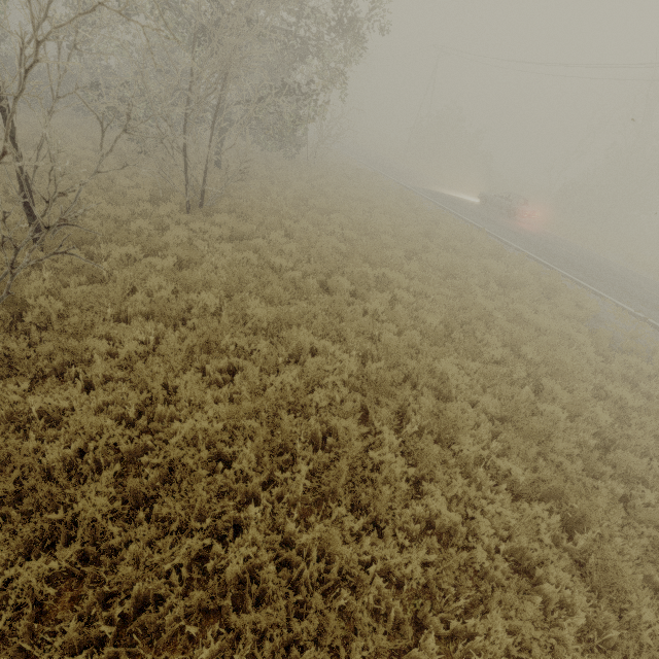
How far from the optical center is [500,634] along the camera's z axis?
334 centimetres

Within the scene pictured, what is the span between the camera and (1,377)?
15.8 ft

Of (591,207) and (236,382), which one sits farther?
(591,207)

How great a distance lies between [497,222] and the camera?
20.9 meters

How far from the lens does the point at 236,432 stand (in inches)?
179

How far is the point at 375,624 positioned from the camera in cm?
329

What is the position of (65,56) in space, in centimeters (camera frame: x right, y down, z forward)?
(-1643, -1701, 2050)

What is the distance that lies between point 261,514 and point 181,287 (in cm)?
528

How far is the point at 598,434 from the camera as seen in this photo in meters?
6.75

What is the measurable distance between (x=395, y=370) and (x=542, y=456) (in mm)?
2966

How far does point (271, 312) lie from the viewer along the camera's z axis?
6.72 m

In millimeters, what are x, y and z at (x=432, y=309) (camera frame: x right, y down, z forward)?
(2908, -564, 9258)

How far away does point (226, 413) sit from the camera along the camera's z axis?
4.86 m

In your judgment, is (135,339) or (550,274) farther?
(550,274)

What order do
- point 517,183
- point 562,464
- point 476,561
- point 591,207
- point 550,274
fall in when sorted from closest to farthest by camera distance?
point 476,561 → point 562,464 → point 550,274 → point 591,207 → point 517,183

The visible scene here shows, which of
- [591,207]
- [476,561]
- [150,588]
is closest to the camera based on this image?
[150,588]

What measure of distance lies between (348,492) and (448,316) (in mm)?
5585

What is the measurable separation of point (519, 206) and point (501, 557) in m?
24.3

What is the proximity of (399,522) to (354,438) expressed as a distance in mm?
1224

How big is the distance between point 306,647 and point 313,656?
0.29m

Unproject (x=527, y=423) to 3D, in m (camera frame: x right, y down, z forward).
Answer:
(3.74, 1.78, 6.21)

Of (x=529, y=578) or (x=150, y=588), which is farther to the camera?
(x=529, y=578)

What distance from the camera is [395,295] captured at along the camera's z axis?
9.11m
